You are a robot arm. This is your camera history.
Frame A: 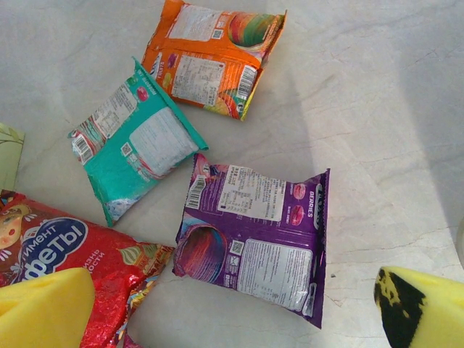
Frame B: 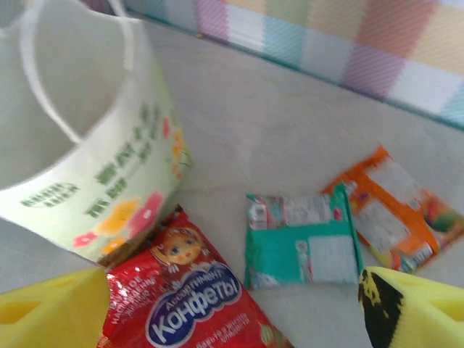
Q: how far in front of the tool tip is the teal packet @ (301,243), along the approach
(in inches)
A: 8.8
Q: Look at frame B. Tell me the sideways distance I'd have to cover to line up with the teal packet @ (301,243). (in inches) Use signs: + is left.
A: -3.6
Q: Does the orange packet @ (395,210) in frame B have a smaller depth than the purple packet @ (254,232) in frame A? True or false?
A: False.
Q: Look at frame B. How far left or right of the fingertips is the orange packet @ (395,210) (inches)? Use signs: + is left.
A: -8.8
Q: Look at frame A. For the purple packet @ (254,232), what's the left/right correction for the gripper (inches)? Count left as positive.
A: -0.8
